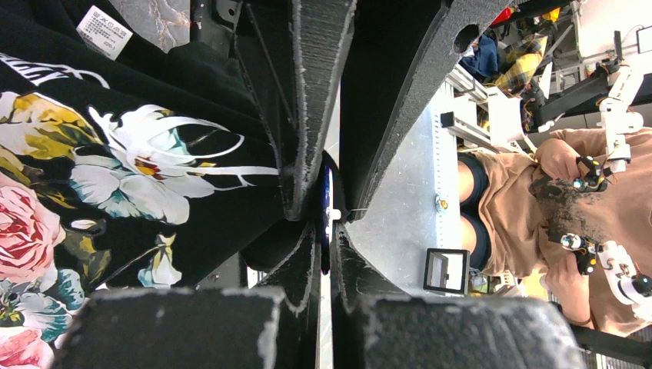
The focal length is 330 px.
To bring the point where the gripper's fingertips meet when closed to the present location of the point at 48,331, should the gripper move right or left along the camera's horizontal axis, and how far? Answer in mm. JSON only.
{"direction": "left", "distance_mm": 152}

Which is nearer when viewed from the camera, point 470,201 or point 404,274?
point 404,274

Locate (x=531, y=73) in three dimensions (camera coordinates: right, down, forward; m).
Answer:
(0.721, -0.404, 1.186)

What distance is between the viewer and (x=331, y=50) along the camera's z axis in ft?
0.30

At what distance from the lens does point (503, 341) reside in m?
0.03

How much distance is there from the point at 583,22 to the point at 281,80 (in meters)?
6.58

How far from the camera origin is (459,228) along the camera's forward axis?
69.4 cm

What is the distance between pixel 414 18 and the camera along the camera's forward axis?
0.332 feet

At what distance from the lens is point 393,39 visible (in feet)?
0.36

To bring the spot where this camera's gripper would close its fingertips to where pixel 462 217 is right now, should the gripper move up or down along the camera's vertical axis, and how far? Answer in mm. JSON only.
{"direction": "down", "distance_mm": 65}

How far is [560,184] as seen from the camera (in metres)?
0.83

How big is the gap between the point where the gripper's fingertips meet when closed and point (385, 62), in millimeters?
73

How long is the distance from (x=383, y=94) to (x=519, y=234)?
3.135 ft

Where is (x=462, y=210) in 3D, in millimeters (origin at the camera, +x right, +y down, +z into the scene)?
(363, 68, 919)

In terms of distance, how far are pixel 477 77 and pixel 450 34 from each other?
1.29 m

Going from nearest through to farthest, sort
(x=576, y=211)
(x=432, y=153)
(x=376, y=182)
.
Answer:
(x=376, y=182)
(x=432, y=153)
(x=576, y=211)

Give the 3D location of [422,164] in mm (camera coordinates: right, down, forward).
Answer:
(161, -38, 587)

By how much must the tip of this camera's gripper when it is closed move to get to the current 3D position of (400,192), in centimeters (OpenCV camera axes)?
(10.9, -0.8, 37.0)

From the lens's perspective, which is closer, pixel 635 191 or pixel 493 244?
pixel 635 191

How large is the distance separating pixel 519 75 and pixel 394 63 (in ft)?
4.32

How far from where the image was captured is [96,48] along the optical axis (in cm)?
21.6

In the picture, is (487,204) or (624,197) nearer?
(624,197)

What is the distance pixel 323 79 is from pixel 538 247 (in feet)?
3.30

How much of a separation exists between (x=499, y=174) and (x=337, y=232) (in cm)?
95.7

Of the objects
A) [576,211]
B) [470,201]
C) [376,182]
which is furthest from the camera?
[470,201]

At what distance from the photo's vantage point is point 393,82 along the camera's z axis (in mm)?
111

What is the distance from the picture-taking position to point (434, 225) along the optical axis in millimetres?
605
